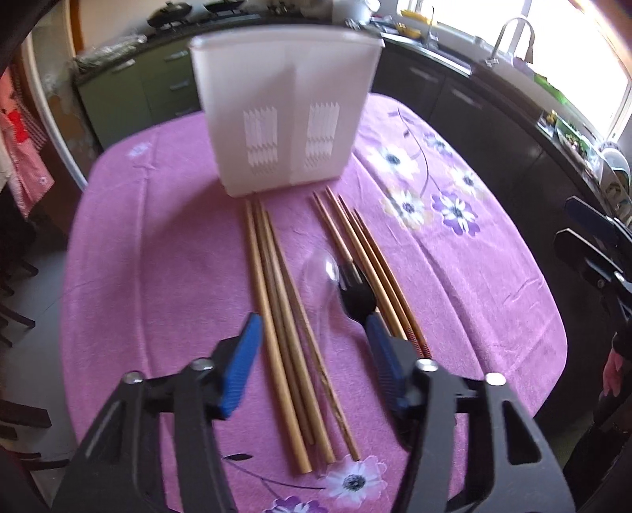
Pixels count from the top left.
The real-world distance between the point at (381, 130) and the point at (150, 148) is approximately 35.6 centimetres.
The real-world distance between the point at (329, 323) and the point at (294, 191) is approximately 13.9 centimetres.
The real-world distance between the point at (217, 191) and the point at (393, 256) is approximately 19.2 centimetres.
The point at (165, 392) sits 6.3 centimetres from the camera.
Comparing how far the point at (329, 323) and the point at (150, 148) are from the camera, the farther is the point at (150, 148).
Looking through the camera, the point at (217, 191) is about 23.8 centimetres away.
